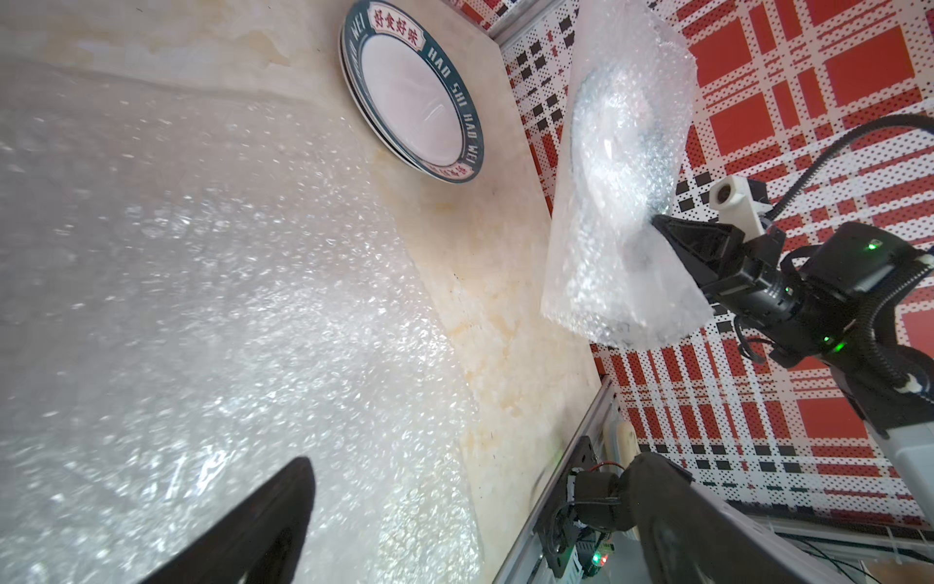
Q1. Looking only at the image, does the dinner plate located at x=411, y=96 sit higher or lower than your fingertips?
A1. Higher

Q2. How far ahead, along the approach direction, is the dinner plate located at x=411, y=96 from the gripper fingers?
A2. ~0.401 m

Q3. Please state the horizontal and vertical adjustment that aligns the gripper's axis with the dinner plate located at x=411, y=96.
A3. Left: 0.073 m; up: 0.104 m

